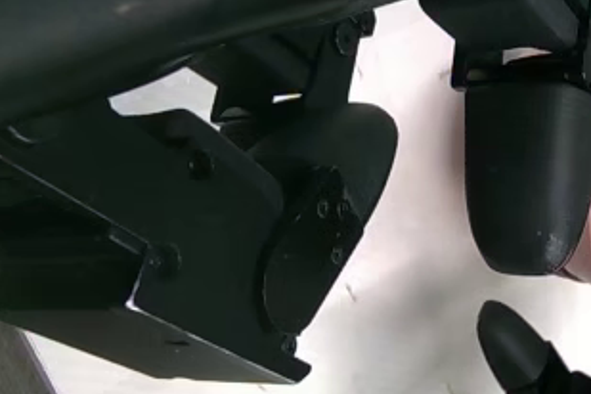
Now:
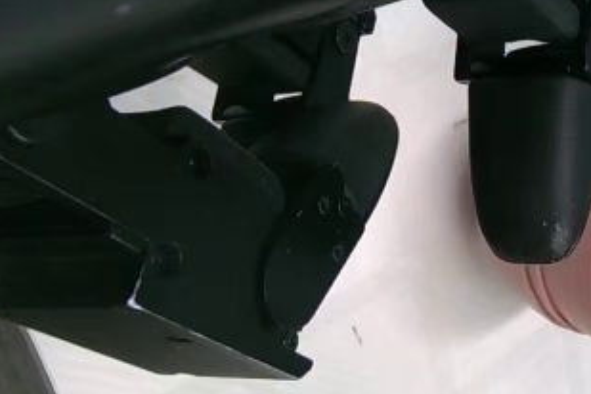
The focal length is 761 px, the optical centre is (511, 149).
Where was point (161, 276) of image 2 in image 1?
on the gripper
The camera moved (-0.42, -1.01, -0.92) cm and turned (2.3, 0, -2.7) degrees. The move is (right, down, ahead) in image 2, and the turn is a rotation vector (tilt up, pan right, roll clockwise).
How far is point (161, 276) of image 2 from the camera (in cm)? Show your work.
Match in image 1: it moves with the camera, so can't triangulate
Depth by eye ≈ 8.8 cm
